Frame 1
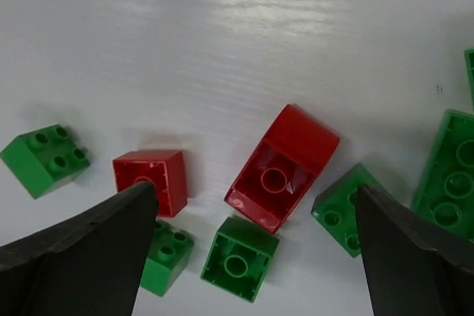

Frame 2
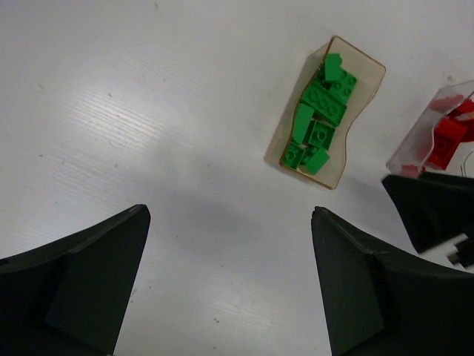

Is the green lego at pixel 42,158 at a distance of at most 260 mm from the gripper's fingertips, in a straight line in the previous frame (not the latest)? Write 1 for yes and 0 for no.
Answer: 1
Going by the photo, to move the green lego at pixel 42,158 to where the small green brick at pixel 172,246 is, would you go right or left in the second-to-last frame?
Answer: Right.
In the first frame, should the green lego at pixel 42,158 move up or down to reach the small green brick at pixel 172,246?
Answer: Down.
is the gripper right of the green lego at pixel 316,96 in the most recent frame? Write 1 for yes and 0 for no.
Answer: 0
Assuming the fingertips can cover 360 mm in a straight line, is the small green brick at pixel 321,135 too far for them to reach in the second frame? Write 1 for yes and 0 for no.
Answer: 0
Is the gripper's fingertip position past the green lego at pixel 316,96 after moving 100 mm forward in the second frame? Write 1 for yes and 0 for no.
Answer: 0
